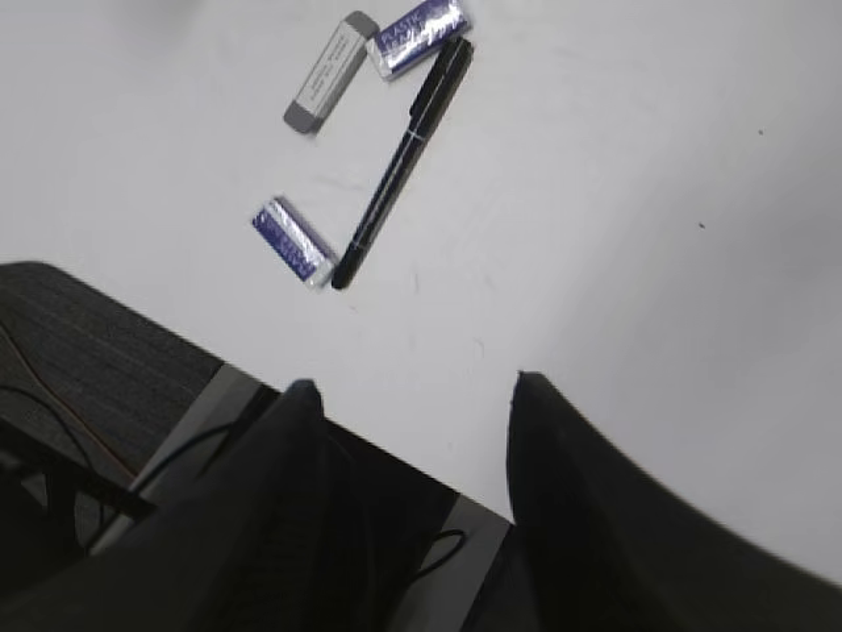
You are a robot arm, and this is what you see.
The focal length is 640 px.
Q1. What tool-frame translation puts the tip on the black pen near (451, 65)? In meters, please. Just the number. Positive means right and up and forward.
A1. [0.020, 0.045, 0.219]

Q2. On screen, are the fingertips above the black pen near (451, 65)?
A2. no

